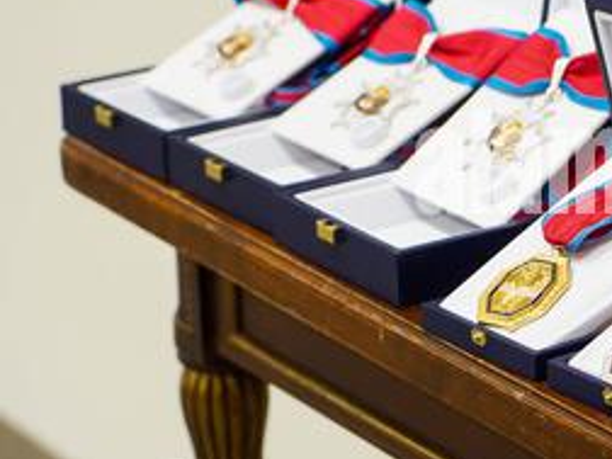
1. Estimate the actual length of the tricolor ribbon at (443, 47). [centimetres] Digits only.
8
